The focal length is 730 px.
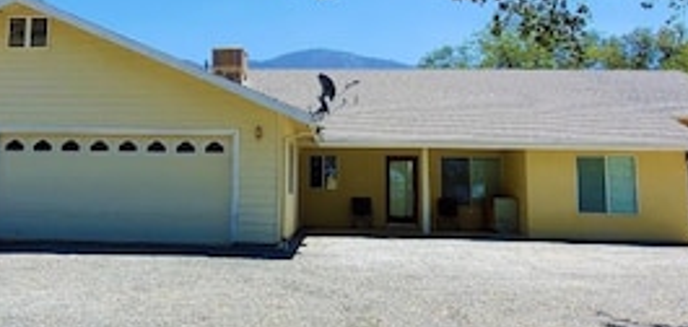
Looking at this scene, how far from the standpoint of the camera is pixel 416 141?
609 inches

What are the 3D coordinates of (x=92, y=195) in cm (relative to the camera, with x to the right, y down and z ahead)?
(-438, 55, 1231)

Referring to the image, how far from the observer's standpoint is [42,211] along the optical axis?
1224cm

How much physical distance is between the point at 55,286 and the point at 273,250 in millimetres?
4513

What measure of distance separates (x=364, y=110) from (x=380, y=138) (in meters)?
1.93

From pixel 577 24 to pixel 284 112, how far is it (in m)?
5.22

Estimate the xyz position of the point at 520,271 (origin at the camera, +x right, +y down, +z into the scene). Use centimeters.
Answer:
(228, 140, 1022)

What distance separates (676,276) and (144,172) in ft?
26.7

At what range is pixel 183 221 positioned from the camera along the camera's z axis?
12342 millimetres

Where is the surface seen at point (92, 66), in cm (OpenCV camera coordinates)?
(-444, -171, 1235)

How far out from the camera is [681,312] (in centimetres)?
763

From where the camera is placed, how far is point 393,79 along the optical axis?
19.9m

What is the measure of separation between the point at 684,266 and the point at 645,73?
1028 cm

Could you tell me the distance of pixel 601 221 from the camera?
1579 cm

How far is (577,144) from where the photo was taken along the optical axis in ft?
50.7

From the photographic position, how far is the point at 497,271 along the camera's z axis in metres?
10.1

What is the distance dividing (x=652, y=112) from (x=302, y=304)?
12.6m

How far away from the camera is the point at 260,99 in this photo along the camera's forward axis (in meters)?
11.9
